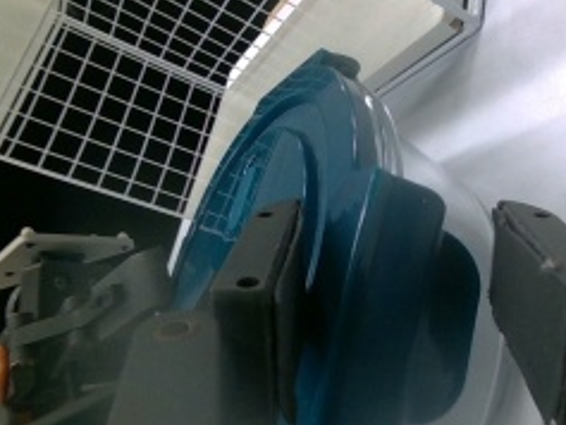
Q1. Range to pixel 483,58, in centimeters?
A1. 19.1 centimeters

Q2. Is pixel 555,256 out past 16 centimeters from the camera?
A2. no

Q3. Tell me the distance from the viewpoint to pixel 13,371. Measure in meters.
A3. 0.243 meters

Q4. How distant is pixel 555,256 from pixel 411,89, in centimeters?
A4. 17.3 centimeters

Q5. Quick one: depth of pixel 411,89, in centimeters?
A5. 23.3 centimeters

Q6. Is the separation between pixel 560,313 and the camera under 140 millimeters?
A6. yes

